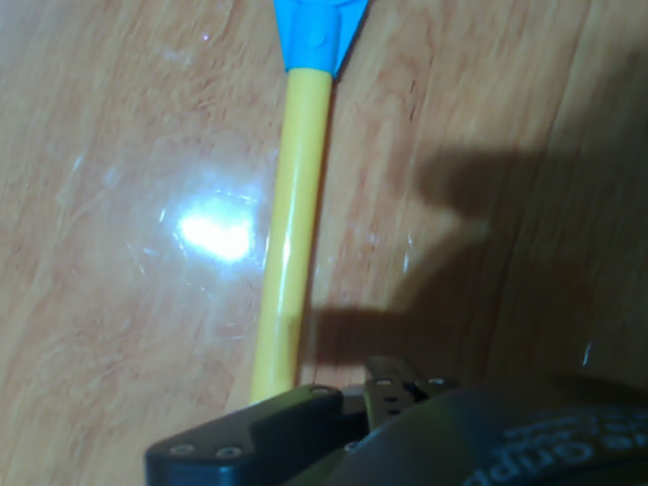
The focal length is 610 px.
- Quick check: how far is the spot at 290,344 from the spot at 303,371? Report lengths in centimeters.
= 2.6
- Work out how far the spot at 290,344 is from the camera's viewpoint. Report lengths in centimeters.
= 26.7
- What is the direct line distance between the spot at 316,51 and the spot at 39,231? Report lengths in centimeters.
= 15.2
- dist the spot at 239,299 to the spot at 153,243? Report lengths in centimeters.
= 4.8
